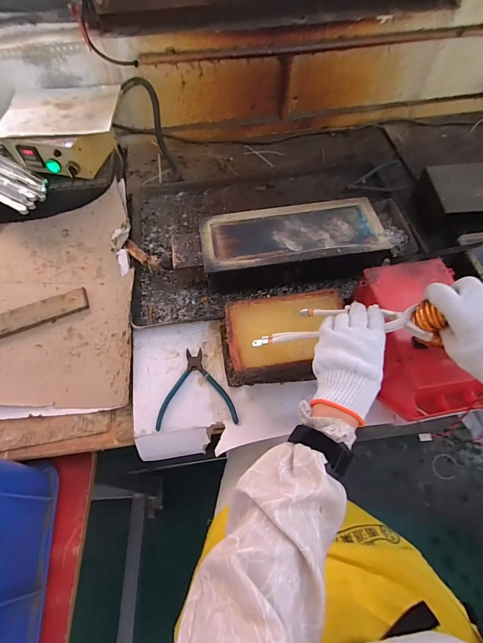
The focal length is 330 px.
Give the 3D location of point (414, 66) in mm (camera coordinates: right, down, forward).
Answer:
(465, -683, 880)

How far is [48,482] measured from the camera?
1.794 ft

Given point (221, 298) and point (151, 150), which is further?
point (151, 150)

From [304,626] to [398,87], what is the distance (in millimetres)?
1184

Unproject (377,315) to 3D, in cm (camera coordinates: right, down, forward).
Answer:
(17.4, -0.8, 42.0)

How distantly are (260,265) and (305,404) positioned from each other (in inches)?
11.64

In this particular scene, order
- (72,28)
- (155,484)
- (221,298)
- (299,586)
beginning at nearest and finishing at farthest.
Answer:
1. (299,586)
2. (221,298)
3. (72,28)
4. (155,484)

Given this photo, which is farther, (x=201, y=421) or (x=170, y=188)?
(x=170, y=188)

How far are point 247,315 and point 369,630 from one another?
0.41 meters

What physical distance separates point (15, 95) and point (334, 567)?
1.15 m

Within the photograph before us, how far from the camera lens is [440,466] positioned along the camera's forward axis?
4.094 ft

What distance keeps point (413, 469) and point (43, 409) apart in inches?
50.15

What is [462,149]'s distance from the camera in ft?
2.96

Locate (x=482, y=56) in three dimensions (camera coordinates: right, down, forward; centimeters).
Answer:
(65.0, -71.5, 88.6)

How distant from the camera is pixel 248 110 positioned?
90.5 centimetres

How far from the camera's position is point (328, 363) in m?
0.38

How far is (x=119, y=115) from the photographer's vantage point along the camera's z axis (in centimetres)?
87.4

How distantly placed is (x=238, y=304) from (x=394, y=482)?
43.81 inches

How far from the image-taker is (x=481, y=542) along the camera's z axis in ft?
3.74

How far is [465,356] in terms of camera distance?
35.5 centimetres

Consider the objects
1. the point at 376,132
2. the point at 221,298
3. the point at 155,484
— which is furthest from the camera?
the point at 155,484

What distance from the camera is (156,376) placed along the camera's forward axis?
568 millimetres

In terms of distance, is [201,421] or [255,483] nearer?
[255,483]
